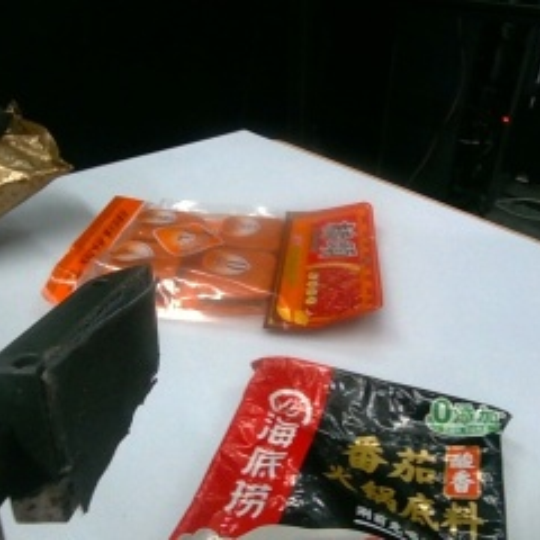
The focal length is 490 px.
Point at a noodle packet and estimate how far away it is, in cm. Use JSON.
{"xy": [358, 455], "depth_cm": 25.9}
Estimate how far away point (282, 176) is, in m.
0.609
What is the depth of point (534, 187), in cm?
217.7
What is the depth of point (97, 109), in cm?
120.4
